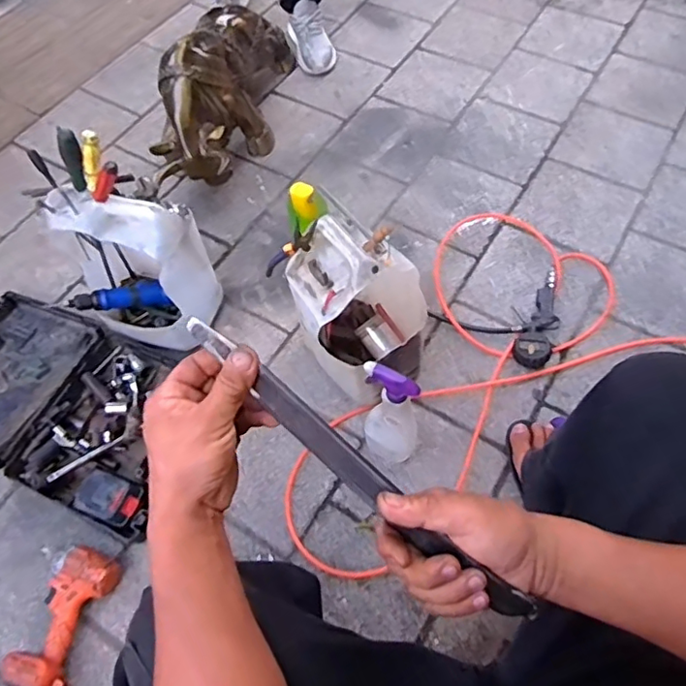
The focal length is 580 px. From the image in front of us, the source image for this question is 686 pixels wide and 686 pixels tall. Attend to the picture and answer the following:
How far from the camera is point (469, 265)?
1.273m

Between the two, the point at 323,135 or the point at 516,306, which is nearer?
the point at 516,306

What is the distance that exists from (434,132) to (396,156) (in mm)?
128

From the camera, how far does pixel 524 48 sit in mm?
1655

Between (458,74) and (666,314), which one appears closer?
(666,314)

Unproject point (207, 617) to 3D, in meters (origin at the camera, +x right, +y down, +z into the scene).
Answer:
(-0.099, 0.201, 0.422)

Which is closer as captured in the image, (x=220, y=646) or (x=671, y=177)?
(x=220, y=646)

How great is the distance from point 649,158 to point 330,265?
949 mm

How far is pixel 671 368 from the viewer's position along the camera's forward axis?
0.593 metres

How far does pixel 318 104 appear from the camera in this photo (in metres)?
1.556

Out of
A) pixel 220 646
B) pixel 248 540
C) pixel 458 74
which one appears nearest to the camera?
pixel 220 646

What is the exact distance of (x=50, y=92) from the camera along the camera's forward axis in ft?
5.433

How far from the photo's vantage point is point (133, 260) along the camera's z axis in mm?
1225

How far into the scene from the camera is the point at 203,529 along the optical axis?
448 mm

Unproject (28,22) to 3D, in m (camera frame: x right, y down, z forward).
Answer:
(-0.980, -0.998, 1.801)

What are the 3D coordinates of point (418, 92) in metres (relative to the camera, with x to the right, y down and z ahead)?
(0.206, -0.686, 1.582)

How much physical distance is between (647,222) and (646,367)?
2.809 ft

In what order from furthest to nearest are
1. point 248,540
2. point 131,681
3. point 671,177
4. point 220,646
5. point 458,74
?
point 458,74
point 671,177
point 248,540
point 131,681
point 220,646

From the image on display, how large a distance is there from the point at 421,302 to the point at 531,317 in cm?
30.0

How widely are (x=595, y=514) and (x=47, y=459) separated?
91.4 cm

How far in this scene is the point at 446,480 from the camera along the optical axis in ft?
3.365

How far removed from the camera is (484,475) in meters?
1.056

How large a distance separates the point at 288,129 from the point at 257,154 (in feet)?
0.388
